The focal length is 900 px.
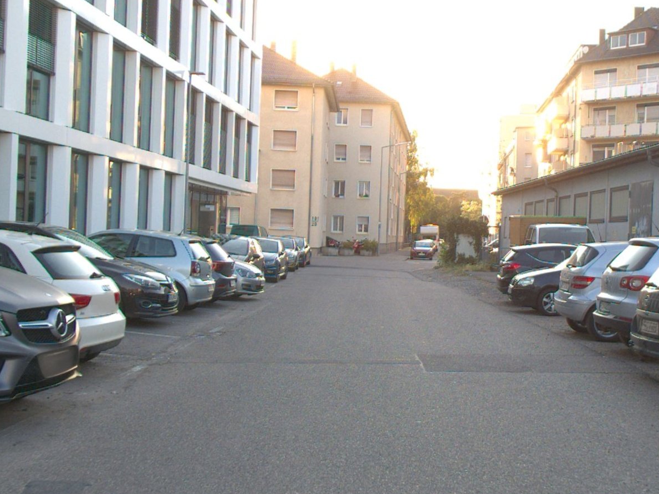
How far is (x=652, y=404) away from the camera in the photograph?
8.30 metres

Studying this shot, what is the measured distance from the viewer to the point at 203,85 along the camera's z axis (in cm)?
3691

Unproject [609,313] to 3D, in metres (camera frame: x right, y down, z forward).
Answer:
(3.86, 0.87, 12.15)

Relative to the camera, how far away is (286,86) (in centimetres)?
6591

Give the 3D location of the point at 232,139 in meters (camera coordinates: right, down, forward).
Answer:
(-4.54, -4.81, 42.50)

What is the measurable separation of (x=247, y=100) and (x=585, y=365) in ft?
119

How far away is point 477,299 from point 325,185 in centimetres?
5107

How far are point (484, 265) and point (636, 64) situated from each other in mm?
34218

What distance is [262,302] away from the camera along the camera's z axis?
21264 mm

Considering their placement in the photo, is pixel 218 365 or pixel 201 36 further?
pixel 201 36

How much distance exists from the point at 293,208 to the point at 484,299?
4356cm

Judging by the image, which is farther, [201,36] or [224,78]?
[224,78]

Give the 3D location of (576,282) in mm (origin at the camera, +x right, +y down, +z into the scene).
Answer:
(4034, 546, 14453)

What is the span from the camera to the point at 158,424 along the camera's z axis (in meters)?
7.54

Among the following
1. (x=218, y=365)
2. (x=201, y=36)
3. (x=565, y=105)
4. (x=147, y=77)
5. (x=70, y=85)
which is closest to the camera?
(x=218, y=365)

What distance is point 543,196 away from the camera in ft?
124

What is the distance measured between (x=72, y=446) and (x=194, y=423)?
3.59 feet

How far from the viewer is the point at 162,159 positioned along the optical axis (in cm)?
3218

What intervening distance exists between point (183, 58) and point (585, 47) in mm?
48053

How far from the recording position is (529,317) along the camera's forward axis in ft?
59.2

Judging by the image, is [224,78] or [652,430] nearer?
[652,430]

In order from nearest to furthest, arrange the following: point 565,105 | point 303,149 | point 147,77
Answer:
point 147,77, point 303,149, point 565,105

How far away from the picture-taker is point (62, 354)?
7.40 meters
